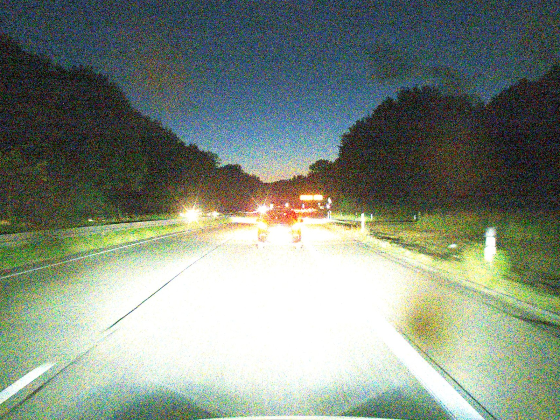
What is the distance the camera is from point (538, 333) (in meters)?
7.46

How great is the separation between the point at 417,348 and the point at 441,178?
63888mm

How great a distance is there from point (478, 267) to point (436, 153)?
59.2 m

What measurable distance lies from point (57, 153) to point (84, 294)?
49592 millimetres

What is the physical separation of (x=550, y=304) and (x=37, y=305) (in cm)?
812

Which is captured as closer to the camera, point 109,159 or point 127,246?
point 127,246

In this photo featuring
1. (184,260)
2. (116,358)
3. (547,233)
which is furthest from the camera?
(547,233)

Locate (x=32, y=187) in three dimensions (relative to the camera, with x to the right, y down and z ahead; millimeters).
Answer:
(-23962, -2083, 54534)

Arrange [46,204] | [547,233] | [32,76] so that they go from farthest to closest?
[46,204], [32,76], [547,233]

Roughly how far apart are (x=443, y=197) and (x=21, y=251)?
59.9 metres

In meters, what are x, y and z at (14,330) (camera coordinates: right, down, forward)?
(-3.35, 1.45, 7.11)

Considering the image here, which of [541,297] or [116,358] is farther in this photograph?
[541,297]

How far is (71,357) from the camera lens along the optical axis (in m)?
5.88

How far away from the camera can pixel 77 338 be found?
6779 millimetres

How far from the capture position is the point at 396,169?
74381 mm

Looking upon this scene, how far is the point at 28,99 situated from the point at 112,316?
48.8 meters

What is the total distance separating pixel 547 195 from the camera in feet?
177

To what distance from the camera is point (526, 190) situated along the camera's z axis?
57.1m

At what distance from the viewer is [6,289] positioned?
10660 mm

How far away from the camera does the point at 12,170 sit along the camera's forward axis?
5160cm

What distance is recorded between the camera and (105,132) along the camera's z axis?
7126 cm

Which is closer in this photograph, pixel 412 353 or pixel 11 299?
pixel 412 353

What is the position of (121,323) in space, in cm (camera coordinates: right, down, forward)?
(-214, 147, 765)
